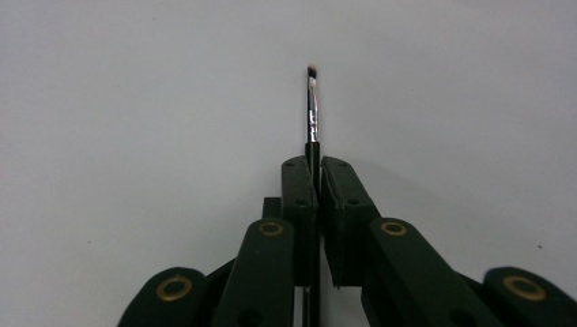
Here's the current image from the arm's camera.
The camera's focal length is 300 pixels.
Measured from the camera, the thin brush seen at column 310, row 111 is 0.122 meters away.
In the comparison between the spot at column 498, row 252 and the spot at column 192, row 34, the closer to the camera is the spot at column 498, row 252.
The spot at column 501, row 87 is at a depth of 0.123 meters.
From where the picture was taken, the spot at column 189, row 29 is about 0.136 meters away.
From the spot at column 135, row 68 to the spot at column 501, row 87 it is 0.158 meters.
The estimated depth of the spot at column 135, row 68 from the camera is 0.131 meters.
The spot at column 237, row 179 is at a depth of 0.114 meters.
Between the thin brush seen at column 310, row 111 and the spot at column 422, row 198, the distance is 0.055 meters.
